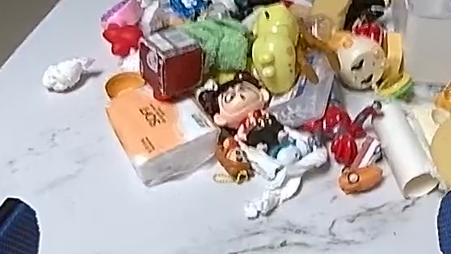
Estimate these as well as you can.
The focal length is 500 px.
Which side of the orange tissue pack, right or left, should a spoon go if it must sit between the orange tissue pack and the doll in the picture?
=> right
Knock the crumpled white tissue into the white paper tube: which way does the white paper tube go on camera, right or left?
=> right
Want the white paper tube closer to the image centre? Push it from which side, right or left?
=> right
Suppose the camera were aimed squarely at the crumpled white tissue. Which way, right or left, should it pan to center the orange tissue pack?
=> right
